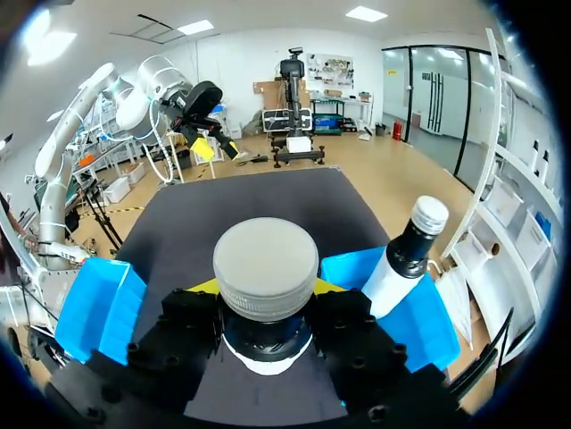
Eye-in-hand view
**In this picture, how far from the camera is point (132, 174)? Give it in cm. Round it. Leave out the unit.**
239

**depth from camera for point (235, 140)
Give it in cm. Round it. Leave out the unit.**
361

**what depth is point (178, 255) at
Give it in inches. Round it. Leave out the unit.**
15

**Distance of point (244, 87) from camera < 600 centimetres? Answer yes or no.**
Yes

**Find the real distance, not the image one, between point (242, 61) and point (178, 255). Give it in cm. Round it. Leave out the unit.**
412

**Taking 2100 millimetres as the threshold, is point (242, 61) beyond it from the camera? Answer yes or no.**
Yes

